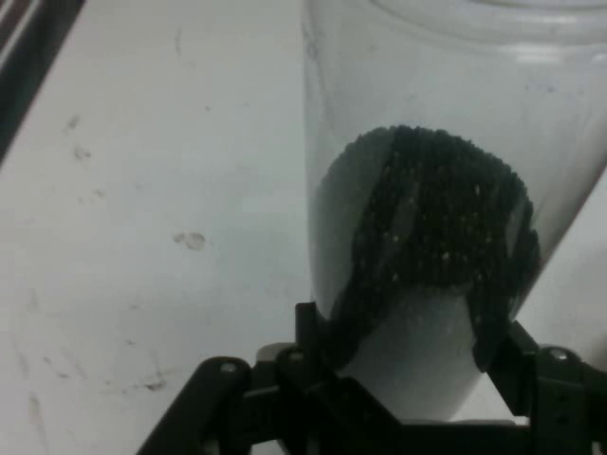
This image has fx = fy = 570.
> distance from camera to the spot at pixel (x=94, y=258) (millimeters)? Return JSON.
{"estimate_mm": 368}
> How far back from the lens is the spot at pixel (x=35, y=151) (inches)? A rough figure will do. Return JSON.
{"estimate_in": 17}
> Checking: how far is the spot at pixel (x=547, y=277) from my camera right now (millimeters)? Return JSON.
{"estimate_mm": 332}
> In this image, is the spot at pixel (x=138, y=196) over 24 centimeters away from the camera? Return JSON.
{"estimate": true}
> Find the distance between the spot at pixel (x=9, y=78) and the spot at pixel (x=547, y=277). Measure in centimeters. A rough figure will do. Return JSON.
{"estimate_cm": 58}
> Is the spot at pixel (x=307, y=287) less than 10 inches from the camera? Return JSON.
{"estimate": false}
